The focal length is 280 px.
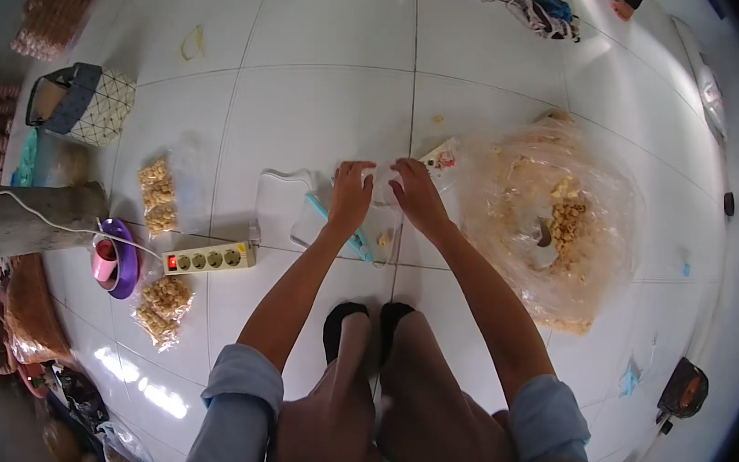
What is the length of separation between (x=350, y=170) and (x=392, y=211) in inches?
5.07

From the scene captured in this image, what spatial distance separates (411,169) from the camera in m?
0.44

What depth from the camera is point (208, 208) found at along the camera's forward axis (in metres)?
0.53

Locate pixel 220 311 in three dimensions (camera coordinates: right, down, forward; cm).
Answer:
(-32.9, 18.2, 54.6)

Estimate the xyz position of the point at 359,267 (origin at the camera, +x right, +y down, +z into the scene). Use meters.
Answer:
(-0.018, 0.068, 0.531)

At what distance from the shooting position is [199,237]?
1.759 feet

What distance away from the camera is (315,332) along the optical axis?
1.702ft

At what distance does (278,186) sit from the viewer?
1.735 ft

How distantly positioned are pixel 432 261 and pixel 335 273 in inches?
7.34

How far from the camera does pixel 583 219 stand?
0.49m

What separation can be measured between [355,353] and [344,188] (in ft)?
0.78

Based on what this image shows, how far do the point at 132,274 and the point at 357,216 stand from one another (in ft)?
1.98

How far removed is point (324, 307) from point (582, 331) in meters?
0.62

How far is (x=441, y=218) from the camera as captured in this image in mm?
410

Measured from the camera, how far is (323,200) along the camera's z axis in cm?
52.7

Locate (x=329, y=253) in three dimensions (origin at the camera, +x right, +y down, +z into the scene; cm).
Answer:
(-5.3, 3.0, 37.0)

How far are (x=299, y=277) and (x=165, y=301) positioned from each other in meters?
0.41

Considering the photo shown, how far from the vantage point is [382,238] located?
1.738 feet
